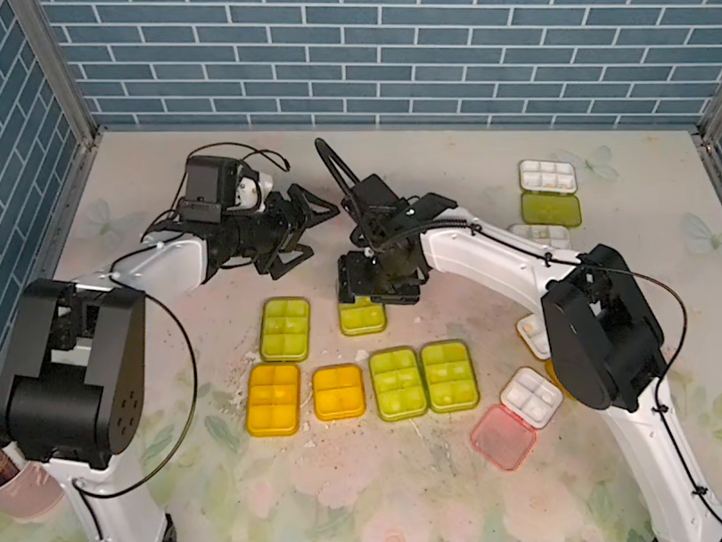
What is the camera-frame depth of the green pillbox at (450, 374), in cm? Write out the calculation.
Opposite edges: (445, 339), (455, 409)
Actual size ≈ 9.7 cm
Apparent size = √((455 - 445)² + (409 - 339)²) = 71 px
Focal length ≈ 660 px
Distance from the camera = focal length × actual size / apparent size = 660 × 9.7 / 71 = 90.2 cm
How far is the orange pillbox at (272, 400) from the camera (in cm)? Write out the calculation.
Opposite edges: (272, 364), (272, 436)
Actual size ≈ 9.4 cm
Apparent size = 436 - 364 = 72 px
Distance from the camera = focal length × actual size / apparent size = 660 × 9.4 / 72 = 86.2 cm
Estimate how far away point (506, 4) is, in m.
1.060
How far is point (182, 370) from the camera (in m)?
0.934
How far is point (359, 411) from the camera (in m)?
0.887
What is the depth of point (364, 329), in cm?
95.8
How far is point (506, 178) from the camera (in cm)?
116.2
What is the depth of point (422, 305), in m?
1.001
